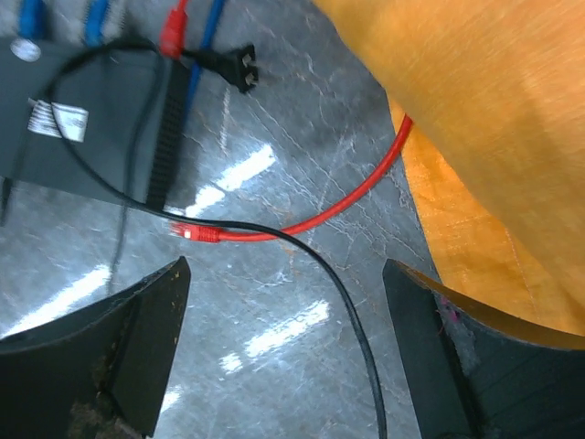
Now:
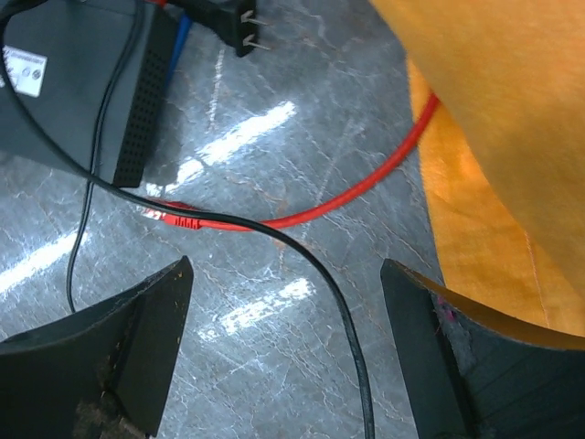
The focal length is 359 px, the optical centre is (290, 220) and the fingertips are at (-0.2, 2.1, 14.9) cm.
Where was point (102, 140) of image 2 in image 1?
[133, 172]
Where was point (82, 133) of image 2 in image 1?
[116, 168]
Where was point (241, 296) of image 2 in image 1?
[259, 300]
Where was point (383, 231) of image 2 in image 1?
[379, 232]
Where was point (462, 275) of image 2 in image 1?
[452, 264]
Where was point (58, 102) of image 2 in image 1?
[98, 144]
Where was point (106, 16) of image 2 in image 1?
[132, 71]
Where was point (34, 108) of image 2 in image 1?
[79, 150]
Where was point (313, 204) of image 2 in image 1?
[315, 213]
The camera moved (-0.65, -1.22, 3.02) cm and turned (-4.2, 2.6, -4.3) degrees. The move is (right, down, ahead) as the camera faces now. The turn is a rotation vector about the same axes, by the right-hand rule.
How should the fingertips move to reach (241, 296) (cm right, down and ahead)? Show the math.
Match in image 1: (259, 300)
Lens distortion: small
Without the rotation = (259, 300) rotated by (4.2, -2.6, 4.3) degrees = (238, 270)
Disparity in y = 270 − 296 = -26 px
Pixels from centre = 270 − 220 = 50 px
Depth = (focal length × move down − pixels from centre × move ahead) ÷ disparity = (359 × (-1.22) − 50 × 3.02) ÷ (-26) = (-437.98 − 151) ÷ (-26) = -588.98 ÷ (-26) = 22.7 cm
Right of the camera = (x − centre x) × depth ÷ focal length = (241 − 290) × 22.7 ÷ 359 = -3.1 cm
Down from the camera = (y − centre y) × depth ÷ focal length = (296 − 220) × 22.7 ÷ 359 = 4.8 cm
Offset = (right, down, depth) − fingertips = (-3.1, 4.8, 22.7) − (-0.2, 2.1, 14.9) = (-2.9, 2.7, 7.8) cm
Between the fingers? no
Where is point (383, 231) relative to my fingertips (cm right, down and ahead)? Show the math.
Match in image 1: (379, 232)
Lens distortion: small
Without the rotation = (379, 232) rotated by (4.2, -2.6, 4.3) degrees = (362, 212)
Disparity in x = 362 − 383 = -21 px
Pixels from centre = 362 − 290 = 72 px
Depth = (focal length × move right − pixels from centre × move ahead) ÷ disparity = (359 × (-0.65) − 72 × 3.02) ÷ (-21) = (-233.35 − 217.44) ÷ (-21) = -450.79 ÷ (-21) = 21.5 cm
Right of the camera = (x − centre x) × depth ÷ focal length = (383 − 290) × 21.5 ÷ 359 = 5.6 cm
Down from the camera = (y − centre y) × depth ÷ focal length = (231 − 220) × 21.5 ÷ 359 = 0.7 cm
Offset = (right, down, depth) − fingertips = (5.6, 0.7, 21.5) − (-0.2, 2.1, 14.9) = (5.8, -1.4, 6.6) cm
Between the fingers? no
